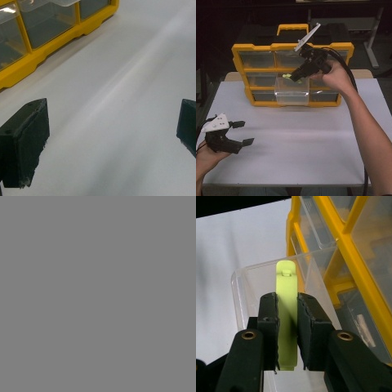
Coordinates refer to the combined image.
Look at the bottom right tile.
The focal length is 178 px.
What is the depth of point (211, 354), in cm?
32.4
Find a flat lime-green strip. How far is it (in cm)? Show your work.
Location: (287, 314)
Edge pixels: (286, 260), (286, 370)
Span in pixels = 370 − 260 = 110 px
Real span ≈ 5.8 cm
Depth = focal length × real span / span in pixels = 178 × 5.8 / 110 = 9.4 cm
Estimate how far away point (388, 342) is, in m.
0.12
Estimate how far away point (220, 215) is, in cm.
47.0
